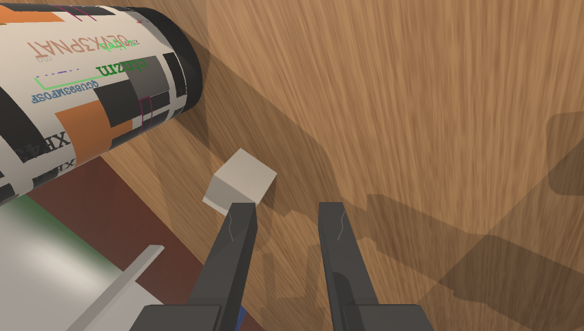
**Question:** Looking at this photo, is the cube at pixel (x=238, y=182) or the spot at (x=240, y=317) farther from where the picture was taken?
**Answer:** the spot at (x=240, y=317)

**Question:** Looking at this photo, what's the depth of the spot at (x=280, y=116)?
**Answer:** roughly 13.1 centimetres

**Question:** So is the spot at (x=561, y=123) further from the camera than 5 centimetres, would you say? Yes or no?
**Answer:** yes

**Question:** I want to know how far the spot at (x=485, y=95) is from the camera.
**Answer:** roughly 9.3 centimetres

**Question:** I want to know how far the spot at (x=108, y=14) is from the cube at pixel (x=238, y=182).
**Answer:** roughly 10.2 centimetres

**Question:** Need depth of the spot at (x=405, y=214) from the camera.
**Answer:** roughly 14.4 centimetres

